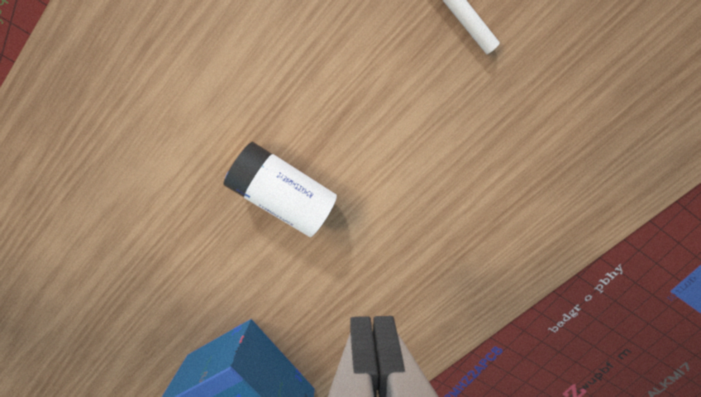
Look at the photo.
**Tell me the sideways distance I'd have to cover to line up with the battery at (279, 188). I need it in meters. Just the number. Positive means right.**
-0.040

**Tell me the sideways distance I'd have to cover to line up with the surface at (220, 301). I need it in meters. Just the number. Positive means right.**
-0.088

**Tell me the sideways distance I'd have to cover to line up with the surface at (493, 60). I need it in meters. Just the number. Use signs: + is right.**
0.064

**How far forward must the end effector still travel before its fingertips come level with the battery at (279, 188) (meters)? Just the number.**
0.044

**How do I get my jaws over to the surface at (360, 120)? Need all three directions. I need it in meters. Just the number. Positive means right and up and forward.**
[-0.001, 0.072, 0.069]

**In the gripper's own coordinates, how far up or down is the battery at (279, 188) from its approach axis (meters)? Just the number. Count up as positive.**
0.044

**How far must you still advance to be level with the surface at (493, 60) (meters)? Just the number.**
0.069

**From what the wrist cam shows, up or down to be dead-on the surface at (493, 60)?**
up

